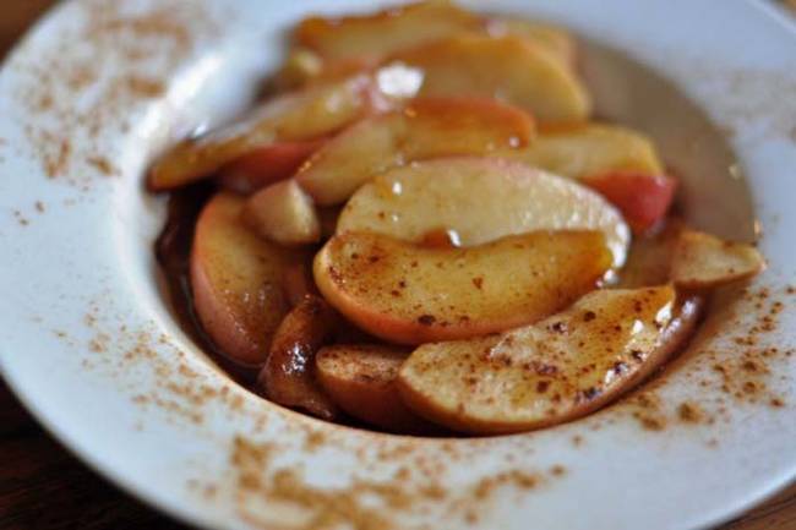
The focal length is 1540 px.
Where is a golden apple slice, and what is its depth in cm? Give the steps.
Location: (456, 283)
Opposite edges: (321, 290), (610, 266)
Size in pixels = sqrt((610 - 321)^2 + (290 - 266)^2) = 290 px
True size: about 6.5 cm
Distance from the camera = focal length * true size / size in pixels = 1540 * 6.5 / 290 = 34.5 cm
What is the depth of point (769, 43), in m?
0.422
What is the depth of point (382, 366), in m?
0.333
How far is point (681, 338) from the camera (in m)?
0.348
